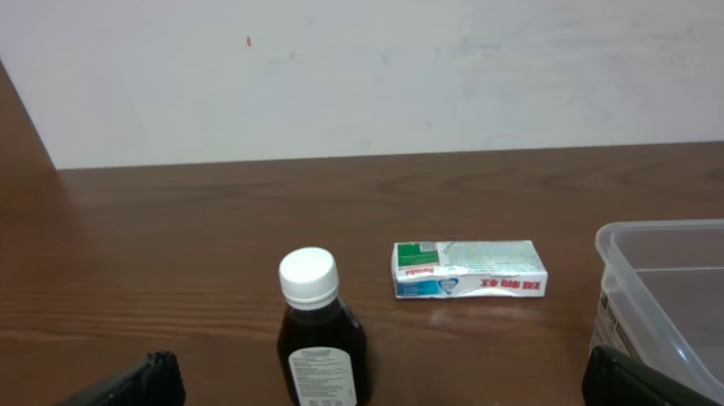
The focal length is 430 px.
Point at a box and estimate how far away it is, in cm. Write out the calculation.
Location: (441, 270)
Edge pixels: (392, 270), (544, 268)
Size in the image = √((544 - 392)² + (270 - 268)²) = 152 px
Physical size ≈ 11.9 cm
Distance = focal length × physical size / size in the image = 430 × 11.9 / 152 = 33.7 cm
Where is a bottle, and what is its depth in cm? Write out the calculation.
Location: (322, 343)
Edge pixels: (280, 334), (362, 329)
Size in the image = √((362 - 280)² + (334 - 329)²) = 82 px
Physical size ≈ 4.7 cm
Distance = focal length × physical size / size in the image = 430 × 4.7 / 82 = 24.6 cm
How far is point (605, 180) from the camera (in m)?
0.50
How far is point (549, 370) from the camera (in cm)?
28.5
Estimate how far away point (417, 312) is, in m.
0.34
